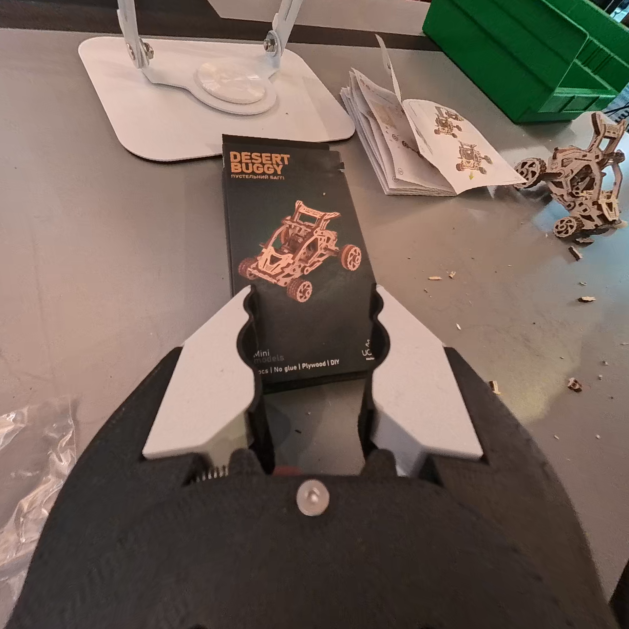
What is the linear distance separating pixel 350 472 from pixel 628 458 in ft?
0.722

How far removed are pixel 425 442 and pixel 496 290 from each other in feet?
0.758

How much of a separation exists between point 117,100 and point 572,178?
1.495 ft

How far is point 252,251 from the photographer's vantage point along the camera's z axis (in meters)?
0.163

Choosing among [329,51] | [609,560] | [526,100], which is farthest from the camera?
[526,100]

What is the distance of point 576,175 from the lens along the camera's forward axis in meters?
0.292

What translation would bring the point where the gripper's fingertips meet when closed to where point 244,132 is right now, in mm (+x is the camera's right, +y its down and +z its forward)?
(-64, -150, 88)

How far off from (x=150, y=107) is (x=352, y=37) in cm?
35.3

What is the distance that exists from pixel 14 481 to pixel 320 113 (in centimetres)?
35.9

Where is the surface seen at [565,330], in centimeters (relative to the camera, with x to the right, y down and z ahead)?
(22.7, 1.5, 23.9)

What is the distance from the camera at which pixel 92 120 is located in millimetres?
206

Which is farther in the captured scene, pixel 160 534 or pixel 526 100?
pixel 526 100

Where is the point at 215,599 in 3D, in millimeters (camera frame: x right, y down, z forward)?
(-14, 41, 38)

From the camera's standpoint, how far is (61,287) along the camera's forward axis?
0.493 ft

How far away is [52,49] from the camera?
0.228 meters

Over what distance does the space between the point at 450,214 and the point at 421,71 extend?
0.985ft

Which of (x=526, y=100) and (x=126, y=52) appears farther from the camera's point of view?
(x=526, y=100)

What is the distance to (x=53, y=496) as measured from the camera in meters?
0.114

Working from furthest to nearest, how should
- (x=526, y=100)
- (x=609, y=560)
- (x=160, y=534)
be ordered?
(x=526, y=100)
(x=609, y=560)
(x=160, y=534)

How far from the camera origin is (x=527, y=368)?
210 mm

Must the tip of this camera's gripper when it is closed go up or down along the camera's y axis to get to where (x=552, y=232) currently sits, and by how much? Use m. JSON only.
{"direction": "up", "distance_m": 0.079}

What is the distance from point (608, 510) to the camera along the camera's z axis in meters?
0.175

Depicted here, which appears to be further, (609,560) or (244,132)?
(244,132)

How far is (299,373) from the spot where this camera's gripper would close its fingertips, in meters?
0.049

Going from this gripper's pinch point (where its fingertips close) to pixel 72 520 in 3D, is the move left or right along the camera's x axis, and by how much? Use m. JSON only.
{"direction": "left", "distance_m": 0.045}

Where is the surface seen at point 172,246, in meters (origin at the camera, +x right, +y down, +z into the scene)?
(-0.096, -0.046, 0.178)

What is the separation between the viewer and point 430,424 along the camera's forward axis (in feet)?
0.216
